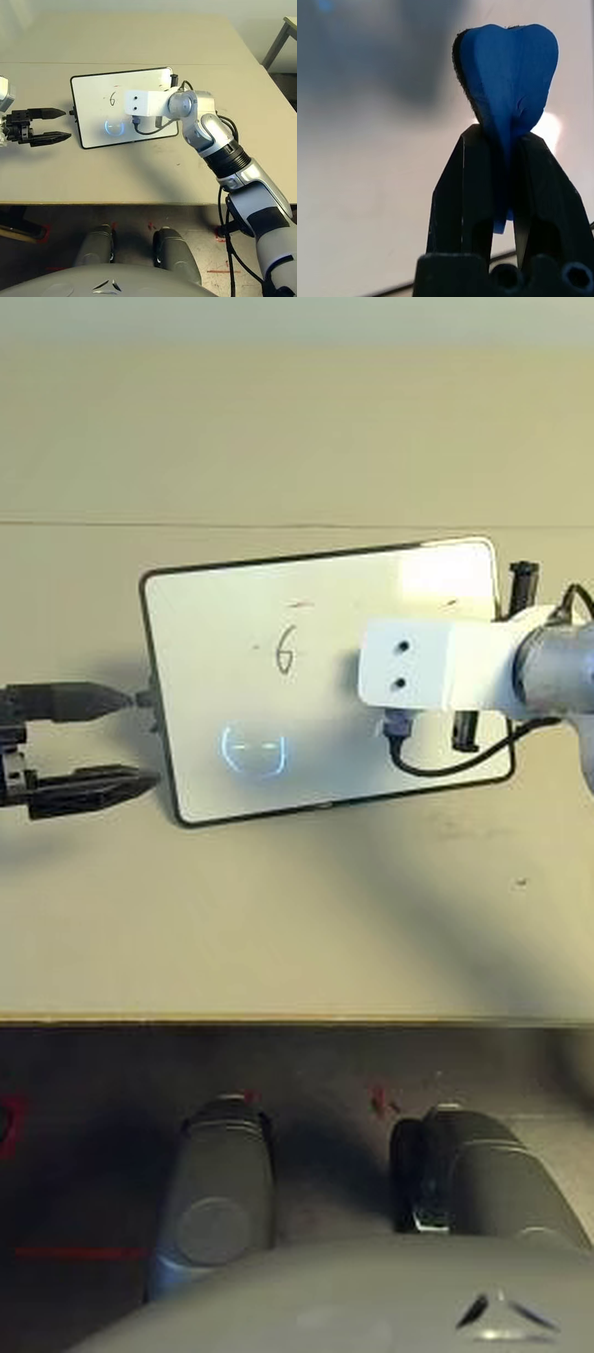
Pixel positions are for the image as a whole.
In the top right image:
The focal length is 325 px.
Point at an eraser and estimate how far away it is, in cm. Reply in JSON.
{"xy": [506, 77], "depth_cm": 10.5}
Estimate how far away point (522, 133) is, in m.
0.111
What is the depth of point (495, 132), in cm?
10.7
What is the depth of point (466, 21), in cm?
15.6
